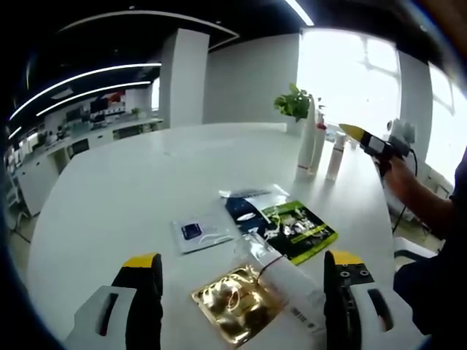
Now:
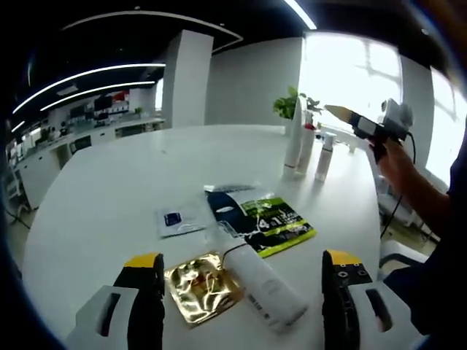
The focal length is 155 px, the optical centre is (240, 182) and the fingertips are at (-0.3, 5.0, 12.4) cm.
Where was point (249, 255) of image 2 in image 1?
[288, 268]
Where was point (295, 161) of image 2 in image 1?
[309, 162]
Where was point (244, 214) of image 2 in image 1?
[267, 222]
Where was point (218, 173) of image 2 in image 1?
[229, 176]
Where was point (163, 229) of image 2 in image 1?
[183, 243]
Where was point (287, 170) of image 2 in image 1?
[300, 172]
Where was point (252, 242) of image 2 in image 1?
[281, 251]
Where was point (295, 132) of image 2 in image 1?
[308, 133]
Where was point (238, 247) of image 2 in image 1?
[275, 261]
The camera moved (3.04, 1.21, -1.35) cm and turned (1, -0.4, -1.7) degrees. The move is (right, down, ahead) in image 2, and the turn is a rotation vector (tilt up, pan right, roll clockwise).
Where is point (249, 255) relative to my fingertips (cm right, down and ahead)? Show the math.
Match in image 1: (288, 268)
Lens distortion: too large to triangulate
Estimated depth ~ 12.3 cm
Right of the camera ~ 0.8 cm
Down from the camera ~ 6.3 cm
From the fingertips = (right, down, depth) - fingertips = (0.8, 6.3, 12.3) - (-0.3, 5.0, 12.4) = (1.1, 1.3, -0.1) cm
Would closing now pinch that exact spot? maybe
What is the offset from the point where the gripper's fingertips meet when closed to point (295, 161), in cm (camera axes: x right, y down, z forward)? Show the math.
Match in image 1: (309, 162)
Lens distortion: too large to triangulate
Estimated depth ~ 31.8 cm
Right of the camera ~ 11.9 cm
Down from the camera ~ -4.6 cm
From the fingertips = (right, down, depth) - fingertips = (11.9, -4.6, 31.8) - (-0.3, 5.0, 12.4) = (12.2, -9.6, 19.4) cm
Would closing now pinch that exact spot? no
